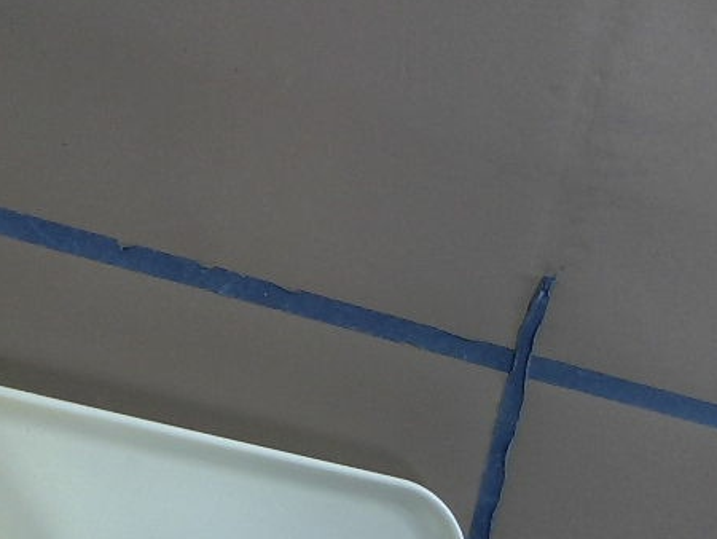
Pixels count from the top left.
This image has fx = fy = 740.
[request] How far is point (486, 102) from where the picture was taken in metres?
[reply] About 0.310 m.
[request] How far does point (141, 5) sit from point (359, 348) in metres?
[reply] About 0.157 m.
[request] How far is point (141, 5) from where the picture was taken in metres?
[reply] About 0.285 m.
